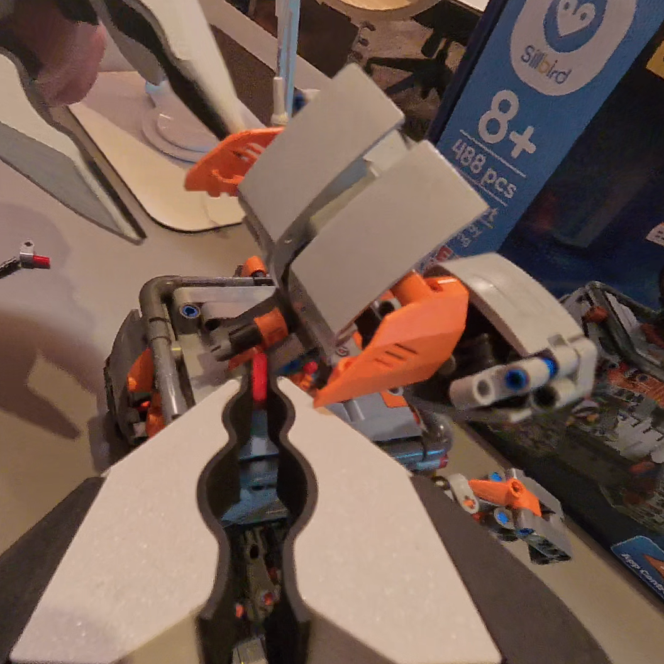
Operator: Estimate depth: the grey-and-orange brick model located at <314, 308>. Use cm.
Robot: 12.7 centimeters
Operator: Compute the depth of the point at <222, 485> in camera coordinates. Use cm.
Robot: 9.5 centimeters
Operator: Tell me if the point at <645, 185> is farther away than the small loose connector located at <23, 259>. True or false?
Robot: false
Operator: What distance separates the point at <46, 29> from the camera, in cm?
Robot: 18.7 centimeters
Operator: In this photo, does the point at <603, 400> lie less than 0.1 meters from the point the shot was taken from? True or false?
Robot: false
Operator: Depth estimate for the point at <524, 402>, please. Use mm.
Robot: 125 millimeters
